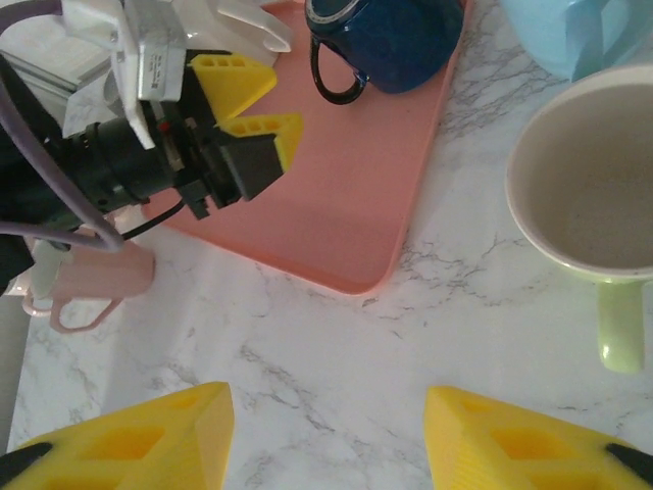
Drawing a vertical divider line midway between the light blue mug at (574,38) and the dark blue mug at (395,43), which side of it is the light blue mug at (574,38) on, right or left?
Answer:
Right
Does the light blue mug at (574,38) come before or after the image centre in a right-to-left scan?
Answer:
Before
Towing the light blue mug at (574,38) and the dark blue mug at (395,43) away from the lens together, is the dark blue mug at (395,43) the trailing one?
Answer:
No
